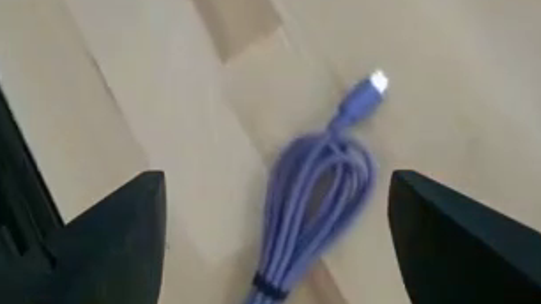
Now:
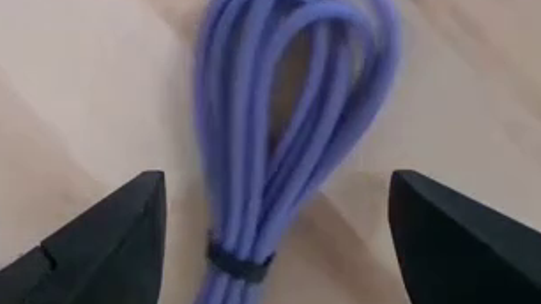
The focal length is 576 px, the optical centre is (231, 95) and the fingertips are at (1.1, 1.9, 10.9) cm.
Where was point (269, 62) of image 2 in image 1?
[313, 178]
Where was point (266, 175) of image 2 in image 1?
[297, 239]
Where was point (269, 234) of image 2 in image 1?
[292, 273]
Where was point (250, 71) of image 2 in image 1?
[302, 182]
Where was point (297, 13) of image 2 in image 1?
[330, 157]
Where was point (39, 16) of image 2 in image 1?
[186, 138]
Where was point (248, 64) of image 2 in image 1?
[302, 178]
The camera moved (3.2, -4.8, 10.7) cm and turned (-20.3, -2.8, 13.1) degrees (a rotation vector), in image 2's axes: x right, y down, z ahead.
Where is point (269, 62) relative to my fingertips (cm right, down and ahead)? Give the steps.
In image 1: (313, 178)
Lens distortion: small
With the camera's turn undone = (313, 178) rotated by (20.3, 2.8, -13.1) degrees = (337, -52)
Disparity in y = -52 − 62 = -114 px
Pixels from centre = -52 − 95 = -147 px
Depth = (focal length × move down − pixels from centre × move ahead) / disparity = (576 × (-4.8) − (-147) × 10.7) / (-114) = (-2764.8 − (-1572.9)) / (-114) = -1191.9 / (-114) = 10.5 cm
Right of the camera = (x − centre x) × depth / focal length = (269 − 231) × 10.5 / 576 = 0.7 cm
Down from the camera = (y − centre y) × depth / focal length = (62 − 95) × 10.5 / 576 = -0.6 cm
Offset = (right, down, depth) − fingertips = (0.7, -0.6, 10.5) − (1.1, 1.9, 10.9) = (-0.4, -2.5, -0.4) cm
Would the fingertips close on that exact spot? no
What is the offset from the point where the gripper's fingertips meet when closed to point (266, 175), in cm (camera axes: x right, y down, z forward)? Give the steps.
In image 1: (297, 239)
Lens distortion: small
With the camera's turn undone = (297, 239) rotated by (20.3, 2.8, -13.1) degrees = (332, 12)
Disparity in y = 12 − 175 = -163 px
Pixels from centre = 12 − 95 = -83 px
Depth = (focal length × move down − pixels from centre × move ahead) / disparity = (576 × (-4.8) − (-83) × 10.7) / (-163) = (-2764.8 − (-888.1)) / (-163) = -1876.7 / (-163) = 11.5 cm
Right of the camera = (x − centre x) × depth / focal length = (266 − 231) × 11.5 / 576 = 0.7 cm
Down from the camera = (y − centre y) × depth / focal length = (175 − 95) × 11.5 / 576 = 1.6 cm
Offset = (right, down, depth) − fingertips = (0.7, 1.6, 11.5) − (1.1, 1.9, 10.9) = (-0.4, -0.3, 0.6) cm
Would the fingertips close on that exact spot? maybe
